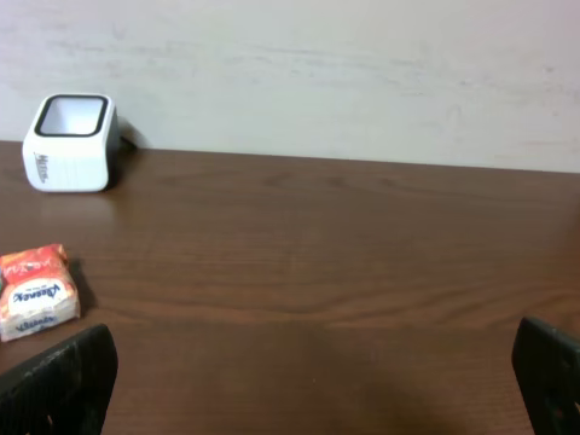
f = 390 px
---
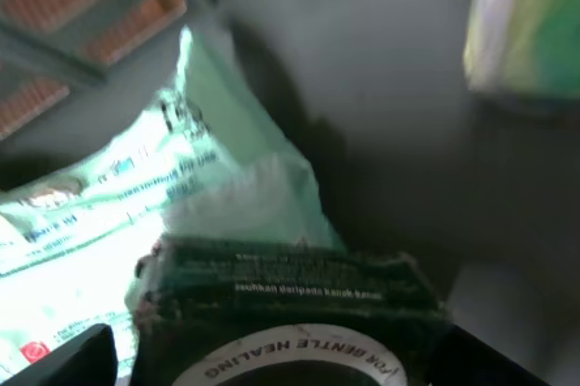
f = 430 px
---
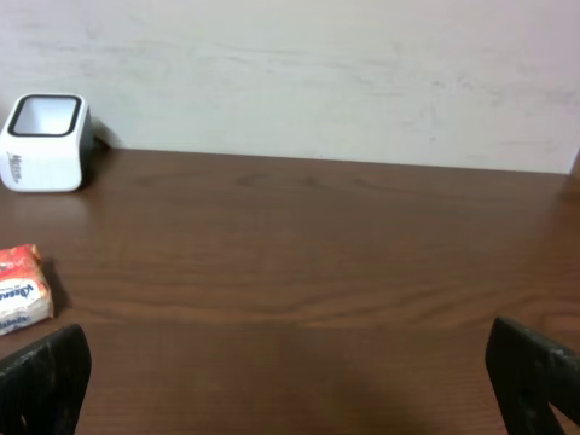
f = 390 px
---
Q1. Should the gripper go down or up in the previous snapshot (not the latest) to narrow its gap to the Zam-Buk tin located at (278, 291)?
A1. up

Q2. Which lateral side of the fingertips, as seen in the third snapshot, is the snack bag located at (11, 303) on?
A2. left

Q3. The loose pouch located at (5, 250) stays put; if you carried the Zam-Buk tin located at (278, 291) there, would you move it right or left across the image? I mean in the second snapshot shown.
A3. left

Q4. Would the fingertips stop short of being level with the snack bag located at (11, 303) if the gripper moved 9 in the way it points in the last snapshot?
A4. no

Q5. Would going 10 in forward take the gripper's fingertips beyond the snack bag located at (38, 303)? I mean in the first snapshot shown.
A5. yes

